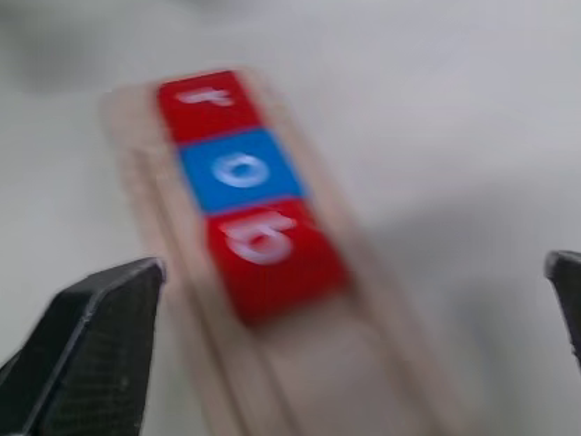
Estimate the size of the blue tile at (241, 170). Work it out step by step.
True size: about 3.1 cm
Opposite edges: (190, 182), (287, 161)
Size in pixels = sqrt((287 - 190)^2 + (182 - 161)^2) = 99 px
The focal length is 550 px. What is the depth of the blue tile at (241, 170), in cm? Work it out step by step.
Depth = focal length * true size / size in pixels = 550 * 3.1 / 99 = 17.2 cm
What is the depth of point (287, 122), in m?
0.19
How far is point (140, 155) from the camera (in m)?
0.18
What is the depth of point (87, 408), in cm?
6.7
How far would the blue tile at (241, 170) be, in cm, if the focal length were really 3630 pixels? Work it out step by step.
Depth = focal length * true size / size in pixels = 3630 * 3.1 / 99 = 113.7 cm
